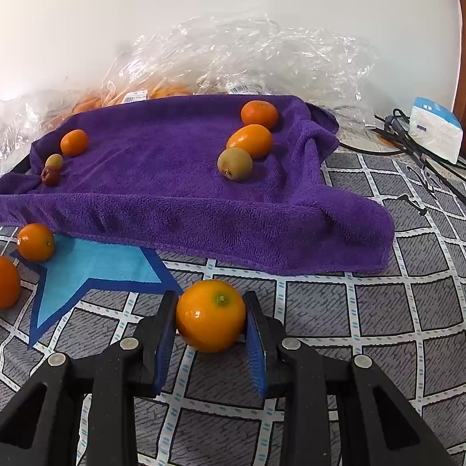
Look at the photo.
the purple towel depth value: 20.1 cm
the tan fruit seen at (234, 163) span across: 2.7 cm
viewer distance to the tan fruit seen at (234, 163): 17.6 cm
